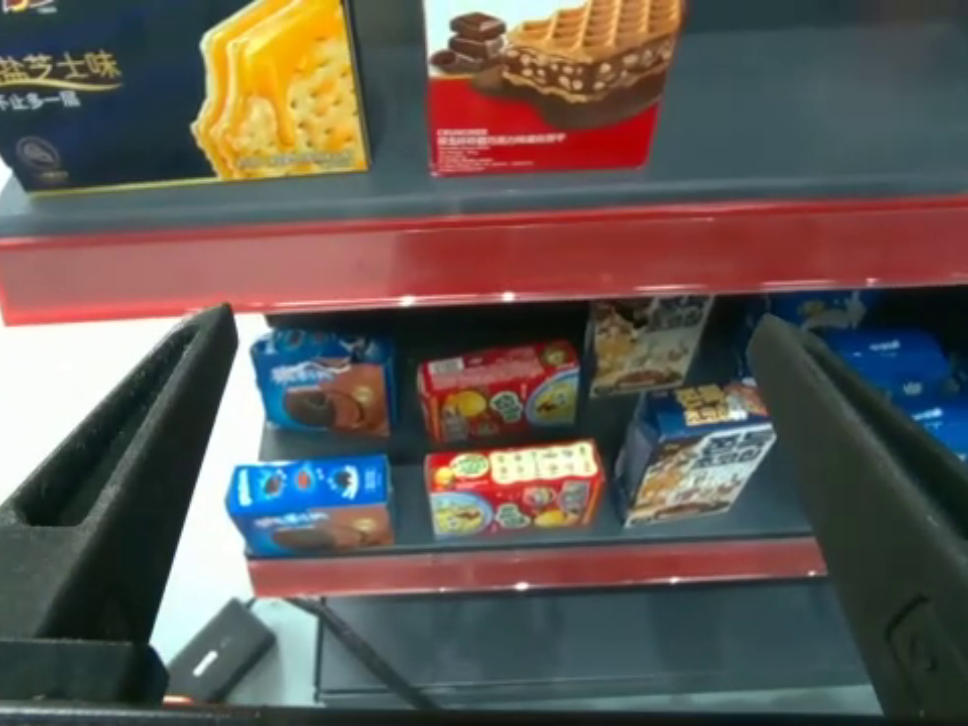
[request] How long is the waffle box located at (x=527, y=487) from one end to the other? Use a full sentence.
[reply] Along its longest axis, the waffle box located at (x=527, y=487) measures 14.7 cm.
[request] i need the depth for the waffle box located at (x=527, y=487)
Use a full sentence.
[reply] The scene depth at the waffle box located at (x=527, y=487) is 55.7 cm.
